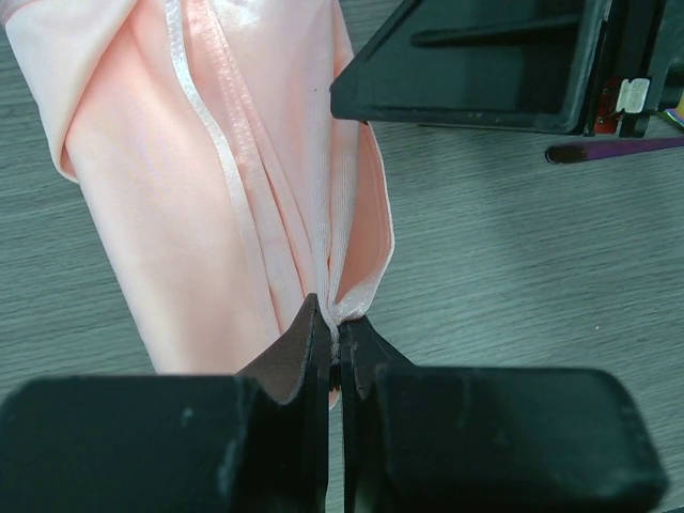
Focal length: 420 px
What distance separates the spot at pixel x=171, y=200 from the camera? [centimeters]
Looks like 20.1 cm.
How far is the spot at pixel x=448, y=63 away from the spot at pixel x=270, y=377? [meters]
About 0.101 m.
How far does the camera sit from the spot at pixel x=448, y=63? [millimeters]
It's 123 mm away.
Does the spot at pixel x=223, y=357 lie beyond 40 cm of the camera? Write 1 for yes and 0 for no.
0
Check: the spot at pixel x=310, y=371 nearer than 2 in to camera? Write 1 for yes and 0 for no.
0
